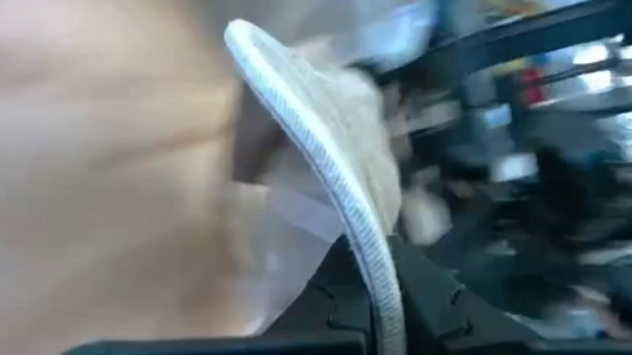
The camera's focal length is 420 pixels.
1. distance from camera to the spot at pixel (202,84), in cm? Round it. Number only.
33
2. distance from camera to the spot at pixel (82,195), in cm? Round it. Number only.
23
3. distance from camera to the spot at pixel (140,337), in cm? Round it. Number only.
24
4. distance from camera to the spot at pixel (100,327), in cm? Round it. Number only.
22
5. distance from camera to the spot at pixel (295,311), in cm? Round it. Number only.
7
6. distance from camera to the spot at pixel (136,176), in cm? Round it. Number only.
26
